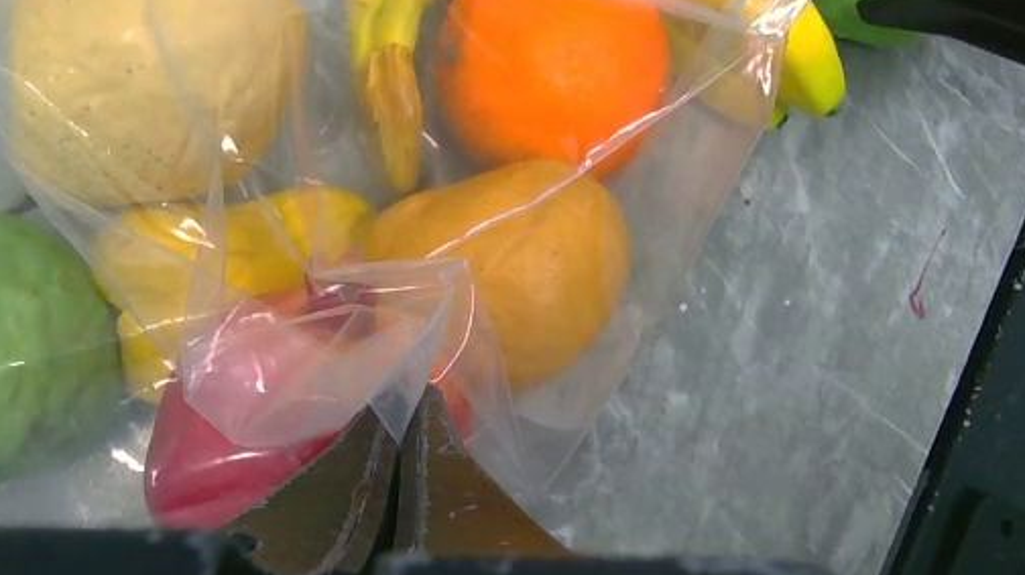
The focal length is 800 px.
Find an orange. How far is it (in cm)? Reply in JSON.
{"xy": [550, 66], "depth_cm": 23.0}
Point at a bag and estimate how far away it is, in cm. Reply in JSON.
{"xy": [387, 108], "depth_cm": 24.8}
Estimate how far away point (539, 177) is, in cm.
21.5
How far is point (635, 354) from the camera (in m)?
0.288
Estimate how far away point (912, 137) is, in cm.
33.1
